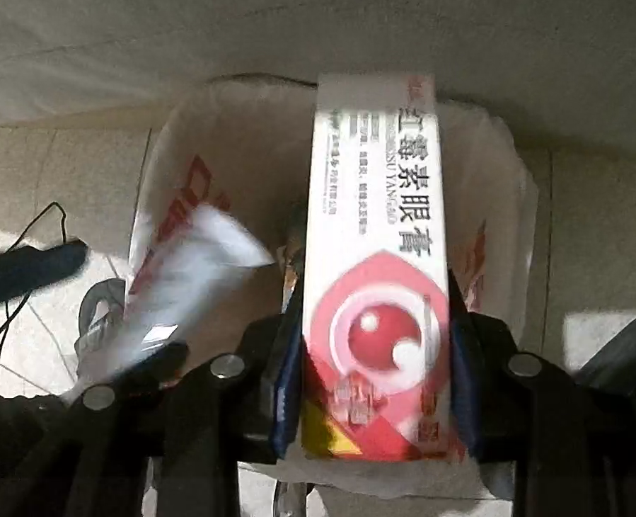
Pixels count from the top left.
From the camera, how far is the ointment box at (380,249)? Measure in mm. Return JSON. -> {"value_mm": 98}
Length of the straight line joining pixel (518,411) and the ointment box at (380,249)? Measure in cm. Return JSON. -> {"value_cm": 4.7}
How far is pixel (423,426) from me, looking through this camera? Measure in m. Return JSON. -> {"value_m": 0.087}
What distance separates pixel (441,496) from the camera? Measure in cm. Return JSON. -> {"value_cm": 42.5}
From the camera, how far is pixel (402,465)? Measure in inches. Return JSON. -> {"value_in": 8.8}
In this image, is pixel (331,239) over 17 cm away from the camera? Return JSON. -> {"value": false}
